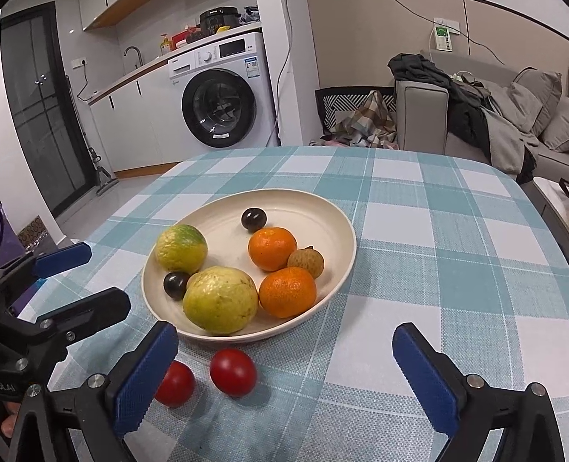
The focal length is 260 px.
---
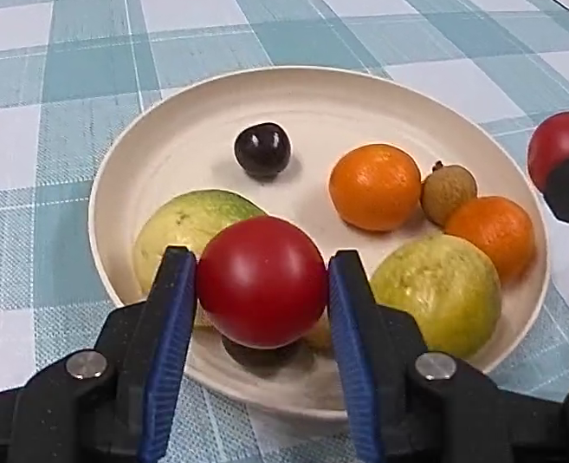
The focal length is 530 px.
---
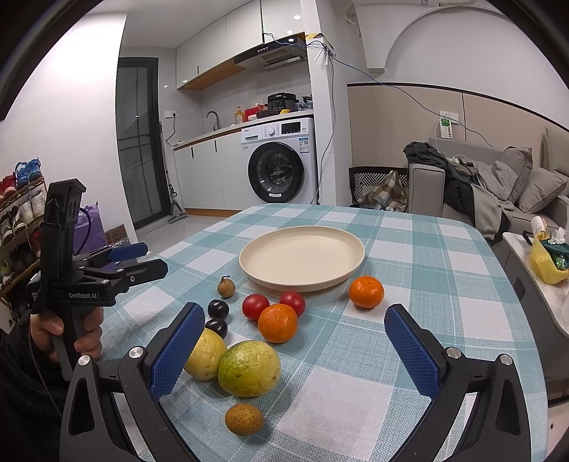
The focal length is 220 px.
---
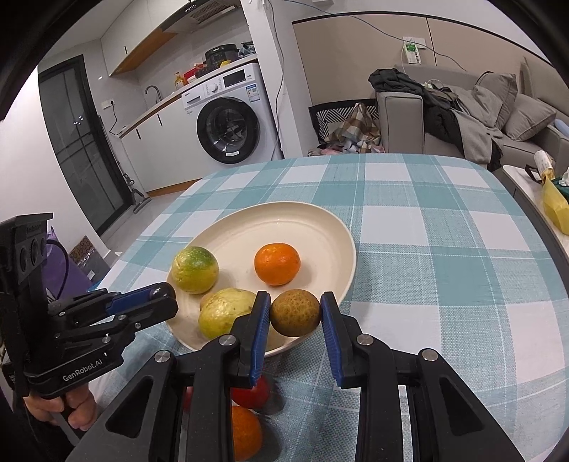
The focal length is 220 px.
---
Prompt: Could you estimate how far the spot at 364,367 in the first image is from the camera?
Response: 14.8cm

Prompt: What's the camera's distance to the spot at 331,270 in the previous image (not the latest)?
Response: 32.5cm

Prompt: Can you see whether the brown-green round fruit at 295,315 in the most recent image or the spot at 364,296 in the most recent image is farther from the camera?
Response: The spot at 364,296 in the most recent image

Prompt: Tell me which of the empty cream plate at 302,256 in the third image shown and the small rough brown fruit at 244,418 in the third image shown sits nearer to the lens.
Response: The small rough brown fruit

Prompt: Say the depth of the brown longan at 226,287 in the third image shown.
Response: 27.7cm

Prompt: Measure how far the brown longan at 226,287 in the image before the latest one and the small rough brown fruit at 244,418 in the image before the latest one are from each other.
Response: 18.4cm

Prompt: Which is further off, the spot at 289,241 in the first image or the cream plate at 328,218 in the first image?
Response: The cream plate at 328,218 in the first image

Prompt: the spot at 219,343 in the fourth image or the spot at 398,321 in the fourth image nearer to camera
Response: The spot at 219,343 in the fourth image

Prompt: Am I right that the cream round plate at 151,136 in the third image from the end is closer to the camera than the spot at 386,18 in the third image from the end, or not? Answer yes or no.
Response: Yes

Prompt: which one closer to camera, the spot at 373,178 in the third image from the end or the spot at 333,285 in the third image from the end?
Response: The spot at 333,285 in the third image from the end

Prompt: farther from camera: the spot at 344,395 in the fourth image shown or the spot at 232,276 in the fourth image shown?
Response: The spot at 232,276 in the fourth image shown

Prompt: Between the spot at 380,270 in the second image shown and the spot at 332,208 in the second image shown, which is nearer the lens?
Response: The spot at 380,270 in the second image shown

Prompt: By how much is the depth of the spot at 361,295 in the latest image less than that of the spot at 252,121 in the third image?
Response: 134.6cm

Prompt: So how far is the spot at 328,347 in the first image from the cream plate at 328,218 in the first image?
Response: 13.2cm

